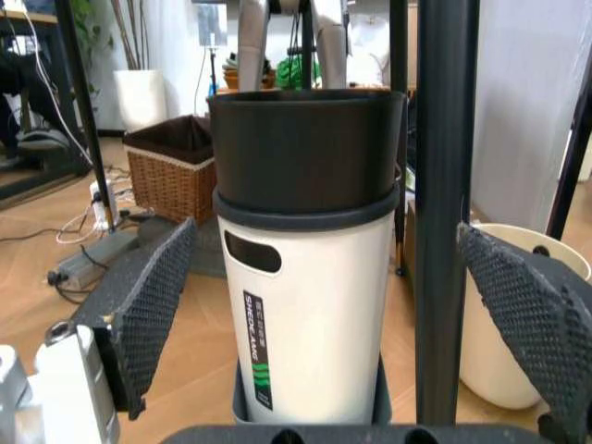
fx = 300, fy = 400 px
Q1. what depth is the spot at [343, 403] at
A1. roughly 0.341 meters

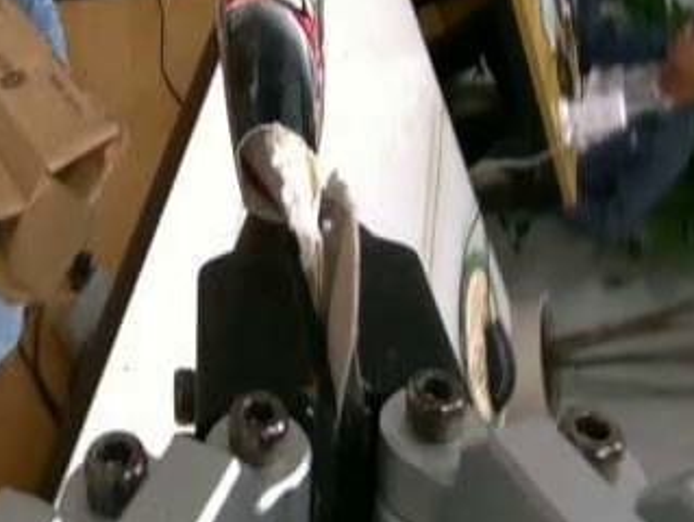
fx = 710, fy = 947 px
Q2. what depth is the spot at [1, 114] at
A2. roughly 0.285 meters

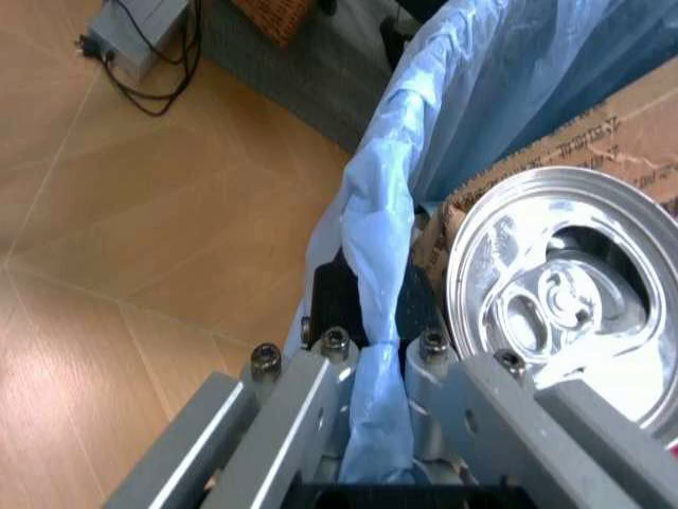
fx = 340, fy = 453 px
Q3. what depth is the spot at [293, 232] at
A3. roughly 0.994 meters

